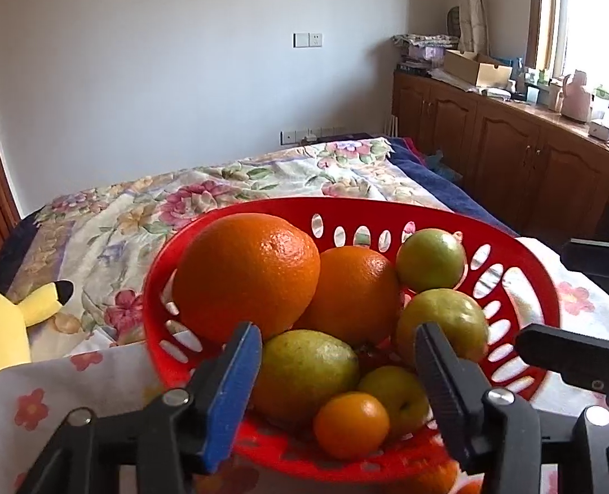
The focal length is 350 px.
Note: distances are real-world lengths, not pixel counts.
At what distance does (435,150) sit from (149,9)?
178.4 cm

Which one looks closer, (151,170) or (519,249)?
(519,249)

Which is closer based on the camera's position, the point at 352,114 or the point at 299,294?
the point at 299,294

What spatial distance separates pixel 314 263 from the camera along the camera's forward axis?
0.709 feet

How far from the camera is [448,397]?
0.08 meters

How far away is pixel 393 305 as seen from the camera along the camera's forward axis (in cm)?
22.7

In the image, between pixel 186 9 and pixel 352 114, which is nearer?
pixel 186 9

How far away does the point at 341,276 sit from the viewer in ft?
0.76

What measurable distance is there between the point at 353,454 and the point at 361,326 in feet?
0.29

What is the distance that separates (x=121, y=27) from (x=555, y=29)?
231.5 centimetres

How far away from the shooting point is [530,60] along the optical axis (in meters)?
1.36

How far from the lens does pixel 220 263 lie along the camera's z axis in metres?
0.18

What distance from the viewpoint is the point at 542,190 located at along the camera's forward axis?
3.915 ft

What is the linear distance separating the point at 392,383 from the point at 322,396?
4.1 cm

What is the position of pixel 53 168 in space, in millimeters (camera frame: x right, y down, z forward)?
(-1514, -451, 1626)

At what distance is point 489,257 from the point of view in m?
0.23

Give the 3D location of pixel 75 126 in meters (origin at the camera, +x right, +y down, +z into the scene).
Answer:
(-1.314, -0.662, 1.561)
